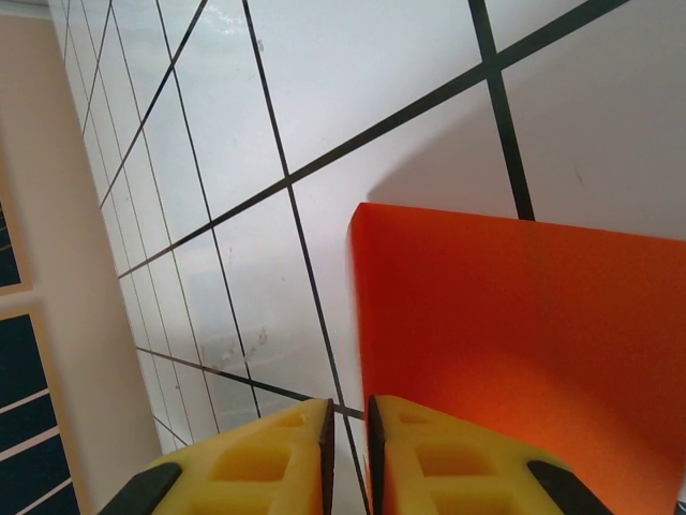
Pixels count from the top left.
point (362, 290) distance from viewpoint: 0.15 metres
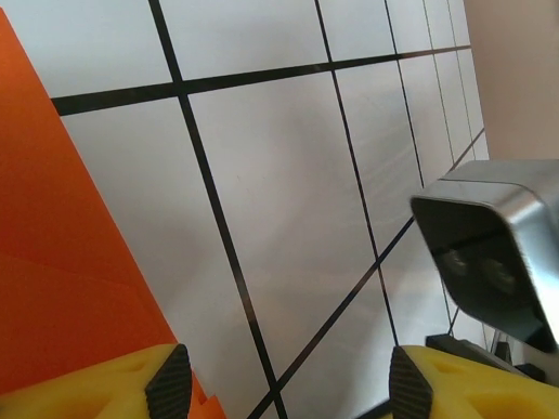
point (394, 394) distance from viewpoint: 0.09 metres
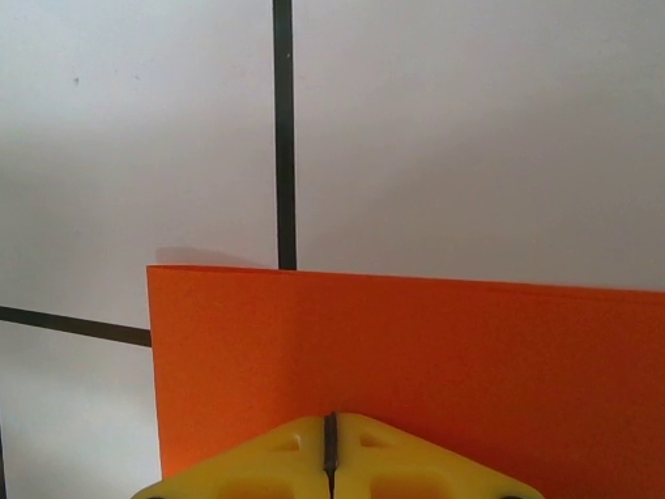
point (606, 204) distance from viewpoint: 0.07 metres
